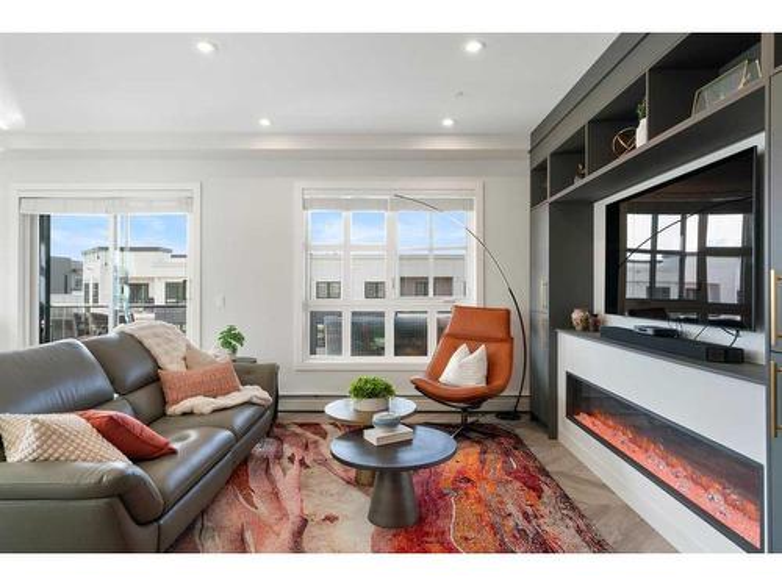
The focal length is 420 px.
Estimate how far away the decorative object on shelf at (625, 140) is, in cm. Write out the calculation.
Edge pixels: (624, 128), (624, 154)
Real span ≈ 17.0 cm
Span in pixels = 154 - 128 = 26 px
Depth = focal length * real span / span in pixels = 420 * 17.0 / 26 = 274.6 cm
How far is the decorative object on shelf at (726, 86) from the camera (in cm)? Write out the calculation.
Edge pixels: (691, 108), (759, 63)
Real span ≈ 36.0 cm
Span in pixels = sqrt((759 - 691)^2 + (108 - 63)^2) = 82 px
Depth = focal length * real span / span in pixels = 420 * 36.0 / 82 = 184.4 cm
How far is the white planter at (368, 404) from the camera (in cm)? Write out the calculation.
Edge pixels: (352, 405), (388, 404)
Real span ≈ 22.7 cm
Span in pixels = sqrt((388 - 352)^2 + (405 - 404)^2) = 36 px
Depth = focal length * real span / span in pixels = 420 * 22.7 / 36 = 264.8 cm
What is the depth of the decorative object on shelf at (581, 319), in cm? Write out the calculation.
Edge pixels: (580, 308), (580, 331)
Real span ≈ 18.0 cm
Span in pixels = 331 - 308 = 23 px
Depth = focal length * real span / span in pixels = 420 * 18.0 / 23 = 328.7 cm
